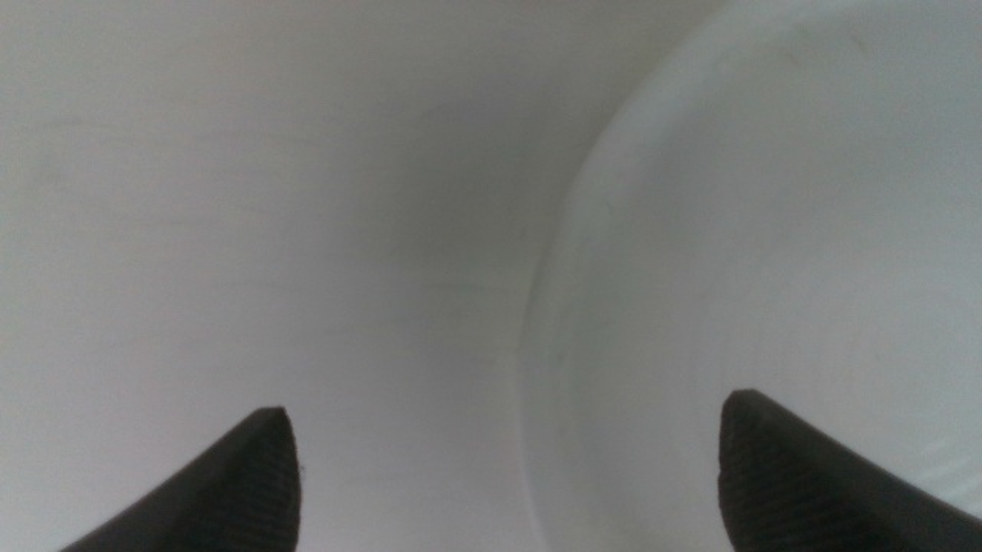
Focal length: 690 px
Quick one: lateral offset from the jaws to the white bowl near (737, 261)? Give it in mm. Just the number. Count left as positive. -> -51
Would the gripper still be short of the white bowl near (737, 261) after advancing 90 millimeters in the direction it points? Return a boolean. -> False
